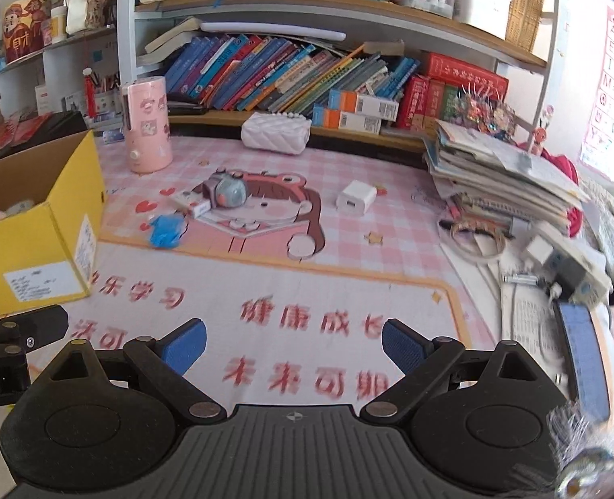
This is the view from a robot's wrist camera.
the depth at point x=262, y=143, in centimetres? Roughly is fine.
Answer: Roughly 53 centimetres
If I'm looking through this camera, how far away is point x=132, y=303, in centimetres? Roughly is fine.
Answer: Roughly 26 centimetres
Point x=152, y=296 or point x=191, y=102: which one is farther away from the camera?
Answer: Point x=191, y=102
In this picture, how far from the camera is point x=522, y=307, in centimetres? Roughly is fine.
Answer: Roughly 29 centimetres
